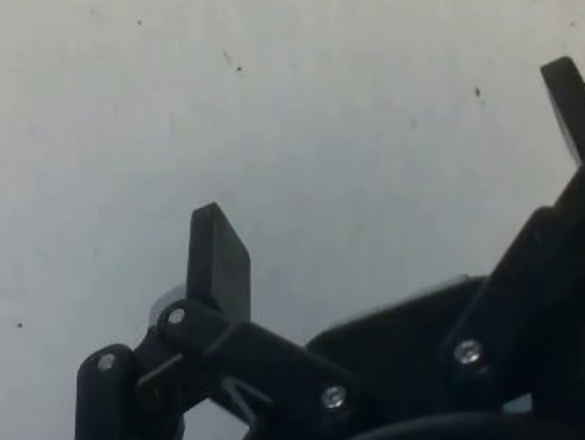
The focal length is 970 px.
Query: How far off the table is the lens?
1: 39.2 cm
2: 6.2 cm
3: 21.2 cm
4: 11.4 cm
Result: 1
